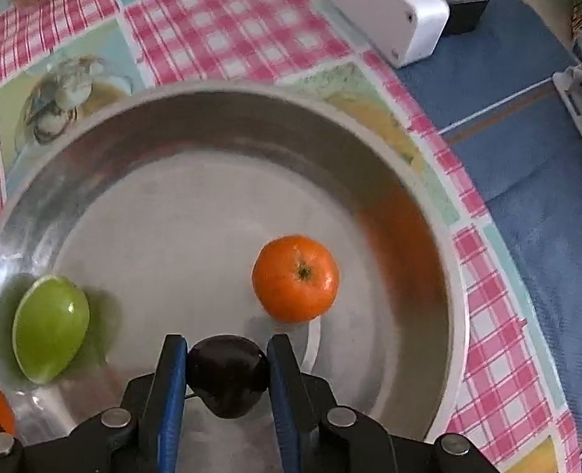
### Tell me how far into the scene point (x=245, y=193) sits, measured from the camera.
I'd say 0.191m.

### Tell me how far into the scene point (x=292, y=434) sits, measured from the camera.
I'd say 0.077m.

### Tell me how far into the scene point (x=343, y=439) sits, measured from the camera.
I'd say 0.074m.

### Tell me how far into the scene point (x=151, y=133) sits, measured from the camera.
I'd say 0.183m.

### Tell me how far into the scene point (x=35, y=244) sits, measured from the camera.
I'd say 0.170m.

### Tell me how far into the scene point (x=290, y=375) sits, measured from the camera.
I'd say 0.098m.

